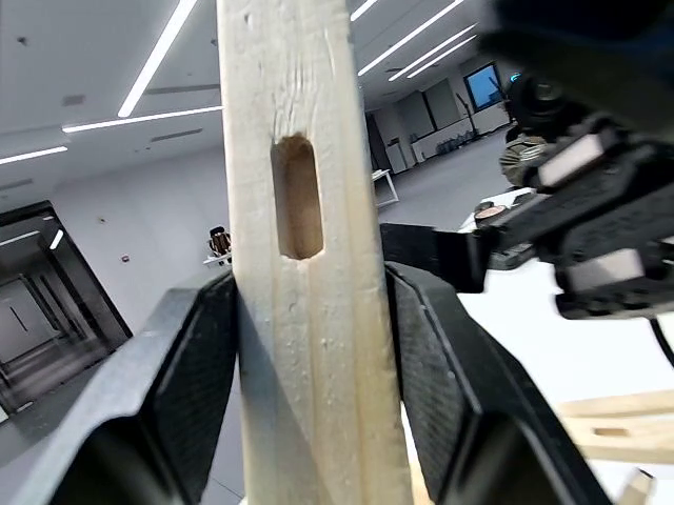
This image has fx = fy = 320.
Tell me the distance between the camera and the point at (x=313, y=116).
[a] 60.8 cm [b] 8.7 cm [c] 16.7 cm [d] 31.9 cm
[b]

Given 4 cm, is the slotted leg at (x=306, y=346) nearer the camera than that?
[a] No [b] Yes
[a]

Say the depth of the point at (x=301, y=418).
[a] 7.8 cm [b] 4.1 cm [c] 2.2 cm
[a]

